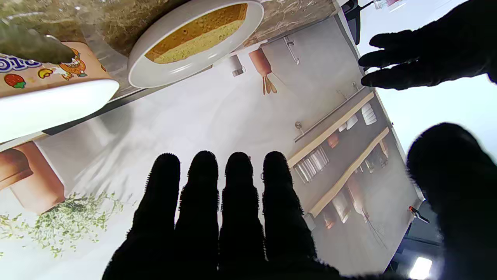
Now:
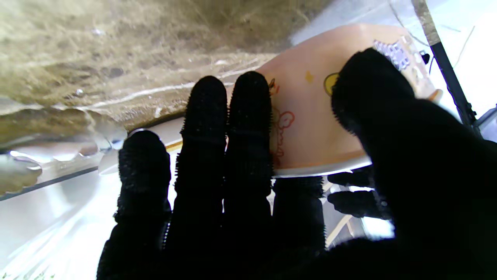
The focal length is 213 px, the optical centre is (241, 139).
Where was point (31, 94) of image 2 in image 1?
out of view
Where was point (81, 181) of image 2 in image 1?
[118, 114]
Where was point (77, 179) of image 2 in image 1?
[113, 112]
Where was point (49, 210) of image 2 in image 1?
[96, 140]
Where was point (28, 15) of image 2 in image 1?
out of view
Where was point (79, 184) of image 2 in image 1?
[115, 116]
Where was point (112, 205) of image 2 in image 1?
[149, 133]
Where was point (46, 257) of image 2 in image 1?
[104, 178]
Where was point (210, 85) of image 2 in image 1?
moved
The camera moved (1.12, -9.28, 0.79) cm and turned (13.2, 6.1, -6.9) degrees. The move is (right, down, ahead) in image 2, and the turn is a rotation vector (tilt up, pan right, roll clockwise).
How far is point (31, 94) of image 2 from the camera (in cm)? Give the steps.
Same point in image 1: out of view, so can't triangulate
Estimated depth ≈ 11.7 cm
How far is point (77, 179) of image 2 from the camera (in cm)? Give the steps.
Same point in image 1: (113, 112)
Lens distortion: small
Corrected for the turn = (113, 112) rotated by (-13.2, -6.1, 6.9) degrees = (83, 143)
Parallax in y = 143 − 179 = -36 px
Pixels from centre = 143 − 139 = 4 px
Depth = (focal length × move down − pixels from centre × move ahead) ÷ parallax = (213 × (-9.28) − 4 × 0.79) ÷ (-36) = (-1976.64 − 3.16) ÷ (-36) = -1979.8 ÷ (-36) = 55.0 cm
